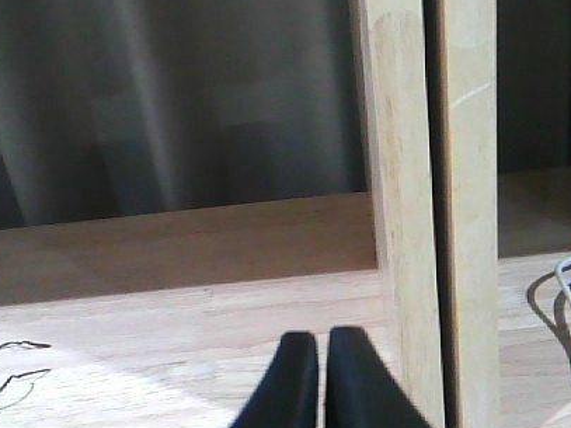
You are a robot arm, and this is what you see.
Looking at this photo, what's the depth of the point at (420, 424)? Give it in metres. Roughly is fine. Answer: 0.09
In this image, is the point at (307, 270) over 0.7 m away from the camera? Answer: No.
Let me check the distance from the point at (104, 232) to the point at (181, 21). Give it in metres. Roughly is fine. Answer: 0.19
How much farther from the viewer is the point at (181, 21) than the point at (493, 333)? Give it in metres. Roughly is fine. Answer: 0.32
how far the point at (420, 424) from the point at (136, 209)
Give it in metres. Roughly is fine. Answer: 0.61
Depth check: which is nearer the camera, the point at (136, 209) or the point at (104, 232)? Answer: point at (104, 232)
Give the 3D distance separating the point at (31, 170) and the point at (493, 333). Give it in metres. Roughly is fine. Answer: 0.50
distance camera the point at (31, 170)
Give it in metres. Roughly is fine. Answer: 0.65
